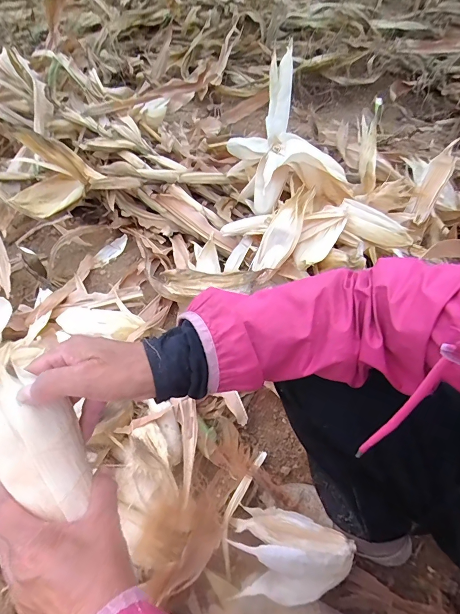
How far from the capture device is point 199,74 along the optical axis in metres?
1.079

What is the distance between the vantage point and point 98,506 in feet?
0.917

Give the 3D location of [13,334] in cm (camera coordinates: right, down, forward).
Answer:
(-52.8, 6.6, 83.8)

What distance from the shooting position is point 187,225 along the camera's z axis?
98.5 cm

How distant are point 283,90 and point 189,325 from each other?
784mm

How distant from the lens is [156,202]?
3.465 ft

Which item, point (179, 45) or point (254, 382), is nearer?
point (254, 382)

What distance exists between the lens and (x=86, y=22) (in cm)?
212.4

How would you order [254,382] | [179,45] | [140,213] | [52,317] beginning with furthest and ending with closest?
[179,45], [140,213], [52,317], [254,382]

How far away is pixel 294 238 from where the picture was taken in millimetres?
767

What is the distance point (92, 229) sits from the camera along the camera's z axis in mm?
987

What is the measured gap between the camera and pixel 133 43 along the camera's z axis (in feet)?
6.635

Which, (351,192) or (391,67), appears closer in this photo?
(351,192)

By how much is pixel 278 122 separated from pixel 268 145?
0.194 ft

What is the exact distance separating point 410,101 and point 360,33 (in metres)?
0.515

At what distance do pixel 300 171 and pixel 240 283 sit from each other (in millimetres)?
342

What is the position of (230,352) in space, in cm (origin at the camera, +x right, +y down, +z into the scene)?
(0.0, 3.8, 28.8)

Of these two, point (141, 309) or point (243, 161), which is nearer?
point (141, 309)

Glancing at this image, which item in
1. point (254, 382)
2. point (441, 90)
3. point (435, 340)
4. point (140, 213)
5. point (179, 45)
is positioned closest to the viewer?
point (435, 340)

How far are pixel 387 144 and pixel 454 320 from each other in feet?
3.898

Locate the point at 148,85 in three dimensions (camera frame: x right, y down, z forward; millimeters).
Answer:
(-382, -1038, 1616)

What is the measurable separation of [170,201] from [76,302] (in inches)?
15.83

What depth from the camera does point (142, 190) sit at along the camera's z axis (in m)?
1.088
